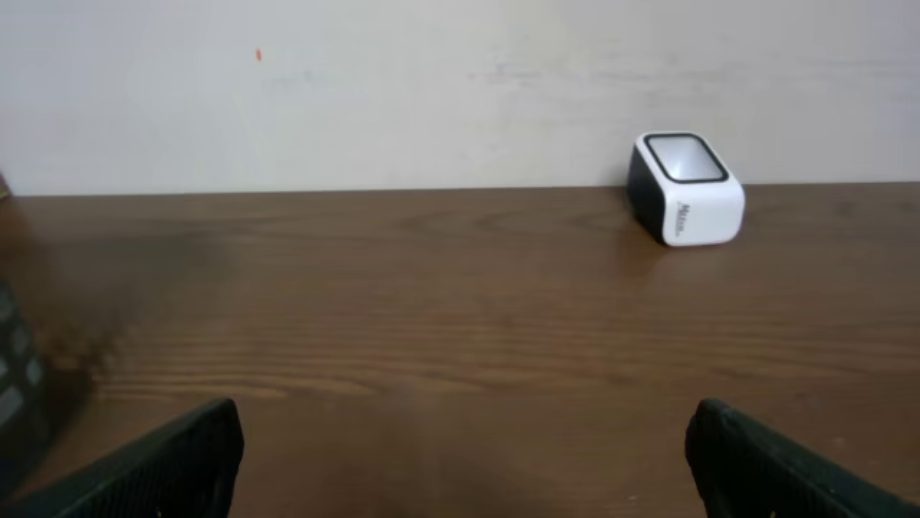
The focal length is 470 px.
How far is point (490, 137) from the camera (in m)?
0.567
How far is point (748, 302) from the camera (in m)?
0.408
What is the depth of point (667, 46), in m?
0.533
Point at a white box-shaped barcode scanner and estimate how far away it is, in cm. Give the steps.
Location: (684, 192)
Endpoints: (627, 189), (742, 189)
Size in pixels = 742 - 627 = 115 px
Actual size ~ 11.7 cm
Depth = focal length * actual size / size in pixels = 470 * 11.7 / 115 = 47.8 cm
